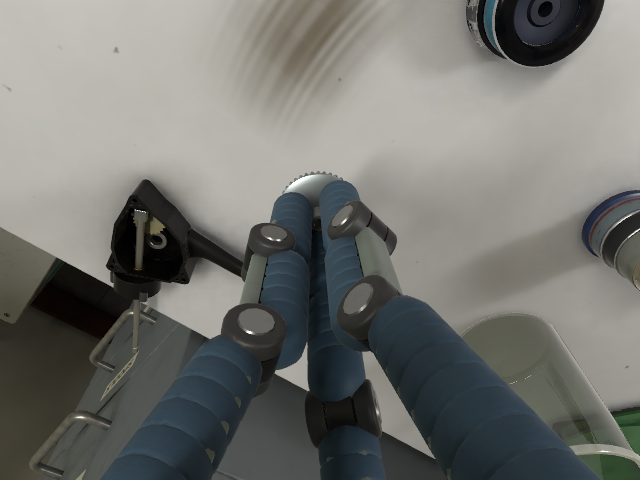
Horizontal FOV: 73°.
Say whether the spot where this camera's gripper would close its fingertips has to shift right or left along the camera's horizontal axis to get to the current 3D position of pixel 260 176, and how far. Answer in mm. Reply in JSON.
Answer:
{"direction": "left", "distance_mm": 35}

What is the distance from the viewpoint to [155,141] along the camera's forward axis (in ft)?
0.80

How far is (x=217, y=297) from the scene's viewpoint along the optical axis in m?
0.30

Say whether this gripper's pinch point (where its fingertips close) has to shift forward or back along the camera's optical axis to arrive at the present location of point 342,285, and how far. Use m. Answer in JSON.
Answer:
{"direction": "back", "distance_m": 0.058}

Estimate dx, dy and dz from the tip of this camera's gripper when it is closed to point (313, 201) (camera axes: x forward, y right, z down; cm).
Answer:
(0.7, -0.3, -1.1)

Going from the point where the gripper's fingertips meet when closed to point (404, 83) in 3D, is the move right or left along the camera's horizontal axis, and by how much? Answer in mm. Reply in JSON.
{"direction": "right", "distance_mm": 45}

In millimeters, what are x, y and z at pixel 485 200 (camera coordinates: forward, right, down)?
(266, 102, -24)

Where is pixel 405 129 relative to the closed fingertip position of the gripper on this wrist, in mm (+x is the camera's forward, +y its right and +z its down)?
(74, 48, -57)

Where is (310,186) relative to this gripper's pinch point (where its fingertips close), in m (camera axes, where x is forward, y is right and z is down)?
(0.004, -0.004, -0.016)

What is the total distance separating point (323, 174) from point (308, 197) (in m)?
0.01

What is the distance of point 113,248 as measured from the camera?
0.26m

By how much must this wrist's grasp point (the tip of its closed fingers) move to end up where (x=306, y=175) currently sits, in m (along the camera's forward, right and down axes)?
(0.004, -0.005, -0.021)

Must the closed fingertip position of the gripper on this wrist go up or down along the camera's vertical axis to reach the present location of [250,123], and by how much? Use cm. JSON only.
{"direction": "up", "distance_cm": 5.9}

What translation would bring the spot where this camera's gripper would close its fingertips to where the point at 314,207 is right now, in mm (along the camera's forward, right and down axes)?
(8, -2, -8)

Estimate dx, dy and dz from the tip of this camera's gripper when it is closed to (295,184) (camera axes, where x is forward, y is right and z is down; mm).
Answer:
(4, -10, -17)

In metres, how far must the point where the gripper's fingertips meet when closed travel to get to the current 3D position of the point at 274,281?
0.05

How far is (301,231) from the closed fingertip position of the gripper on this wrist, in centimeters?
2.3

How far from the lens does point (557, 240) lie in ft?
0.93

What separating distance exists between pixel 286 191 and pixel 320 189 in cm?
1.4

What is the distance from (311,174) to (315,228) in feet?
0.07
